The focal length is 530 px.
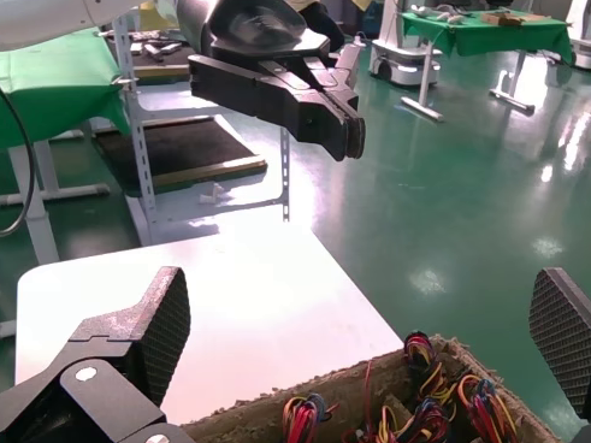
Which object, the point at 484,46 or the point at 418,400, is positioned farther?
the point at 484,46

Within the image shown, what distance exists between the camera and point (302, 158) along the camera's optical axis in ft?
10.291

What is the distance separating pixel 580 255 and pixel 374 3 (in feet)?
12.746

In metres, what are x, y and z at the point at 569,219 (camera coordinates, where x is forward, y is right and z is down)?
(2.595, 1.399, -0.009)

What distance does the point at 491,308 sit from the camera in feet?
6.477

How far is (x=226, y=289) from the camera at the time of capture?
977mm

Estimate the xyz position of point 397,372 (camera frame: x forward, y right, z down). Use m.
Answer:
(0.453, 0.091, 0.134)

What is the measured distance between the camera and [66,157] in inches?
115.34

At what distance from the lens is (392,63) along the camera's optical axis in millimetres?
4294

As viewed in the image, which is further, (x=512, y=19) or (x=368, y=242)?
(x=512, y=19)

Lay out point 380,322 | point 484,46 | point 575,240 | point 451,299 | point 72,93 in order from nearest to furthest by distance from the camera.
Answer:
point 380,322 < point 72,93 < point 451,299 < point 575,240 < point 484,46

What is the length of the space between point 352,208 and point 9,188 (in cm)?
165.9

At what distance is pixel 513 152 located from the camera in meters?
3.288

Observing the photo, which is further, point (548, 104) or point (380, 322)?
point (548, 104)

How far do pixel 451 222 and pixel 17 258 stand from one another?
1920 millimetres

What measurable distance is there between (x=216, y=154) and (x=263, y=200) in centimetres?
29.0

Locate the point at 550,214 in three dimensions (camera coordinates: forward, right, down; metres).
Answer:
(2.634, 1.317, -0.034)

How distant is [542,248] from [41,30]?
229.0 cm

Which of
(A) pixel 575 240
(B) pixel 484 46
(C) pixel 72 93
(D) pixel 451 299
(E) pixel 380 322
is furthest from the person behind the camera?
(B) pixel 484 46

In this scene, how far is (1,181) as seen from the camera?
266.9cm

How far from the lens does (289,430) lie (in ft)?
1.256

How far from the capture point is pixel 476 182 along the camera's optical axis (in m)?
2.914

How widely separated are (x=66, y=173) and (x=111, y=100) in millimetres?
1490
